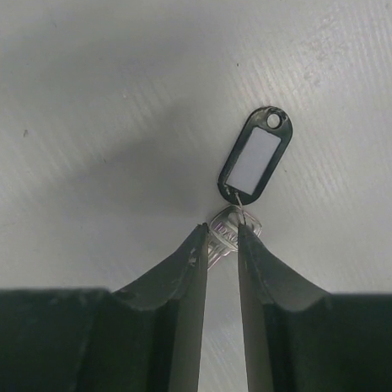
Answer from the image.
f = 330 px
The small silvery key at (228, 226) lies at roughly one hundred sixty-one millimetres from the camera.
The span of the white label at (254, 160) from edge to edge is thirteen millimetres.
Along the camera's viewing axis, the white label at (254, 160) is one hundred fifty-three millimetres out.
